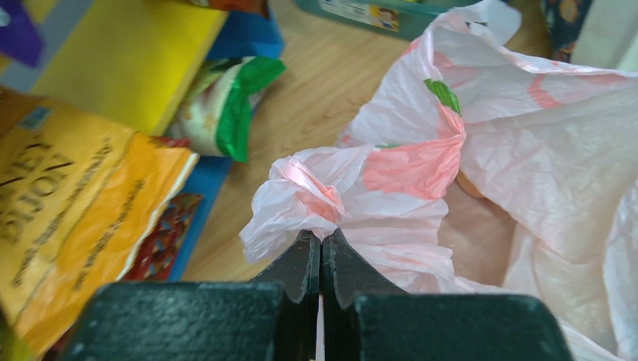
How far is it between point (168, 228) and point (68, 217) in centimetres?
11.8

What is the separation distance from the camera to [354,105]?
0.449m

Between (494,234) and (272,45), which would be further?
(272,45)

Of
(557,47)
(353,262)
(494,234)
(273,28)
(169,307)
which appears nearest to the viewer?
(169,307)

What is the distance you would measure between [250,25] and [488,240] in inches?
17.16

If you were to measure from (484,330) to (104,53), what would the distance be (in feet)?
1.536

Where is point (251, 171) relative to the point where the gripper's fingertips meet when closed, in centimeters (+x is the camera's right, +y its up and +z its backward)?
(-9.9, 3.5, -29.5)

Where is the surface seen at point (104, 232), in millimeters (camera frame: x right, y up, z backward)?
(-168, -37, -245)

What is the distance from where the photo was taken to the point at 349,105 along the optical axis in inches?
17.74

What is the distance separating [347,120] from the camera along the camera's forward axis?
0.442 m

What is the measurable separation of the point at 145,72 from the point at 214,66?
82mm

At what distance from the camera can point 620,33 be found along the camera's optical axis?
0.308 m

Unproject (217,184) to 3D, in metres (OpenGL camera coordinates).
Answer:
(-0.146, -0.001, -0.438)

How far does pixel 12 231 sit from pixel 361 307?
31.8 centimetres

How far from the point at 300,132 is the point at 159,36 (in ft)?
0.660

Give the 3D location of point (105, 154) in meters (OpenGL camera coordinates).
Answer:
(-0.180, 0.024, -0.264)

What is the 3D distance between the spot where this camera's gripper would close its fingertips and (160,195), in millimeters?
164

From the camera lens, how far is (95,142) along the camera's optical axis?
266mm

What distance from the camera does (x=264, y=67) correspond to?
42.1 centimetres

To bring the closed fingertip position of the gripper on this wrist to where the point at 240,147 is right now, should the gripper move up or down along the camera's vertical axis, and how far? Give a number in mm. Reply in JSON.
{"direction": "up", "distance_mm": 58}

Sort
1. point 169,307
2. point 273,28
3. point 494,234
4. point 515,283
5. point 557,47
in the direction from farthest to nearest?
1. point 273,28
2. point 557,47
3. point 494,234
4. point 515,283
5. point 169,307

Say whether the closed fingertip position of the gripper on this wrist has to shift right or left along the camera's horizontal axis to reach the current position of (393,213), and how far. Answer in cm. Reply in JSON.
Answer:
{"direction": "right", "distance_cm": 3.1}

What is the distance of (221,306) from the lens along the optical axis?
3.2 cm

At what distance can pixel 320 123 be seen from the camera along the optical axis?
45.0cm

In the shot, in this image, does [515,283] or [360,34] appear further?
[360,34]

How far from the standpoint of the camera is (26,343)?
0.730 ft
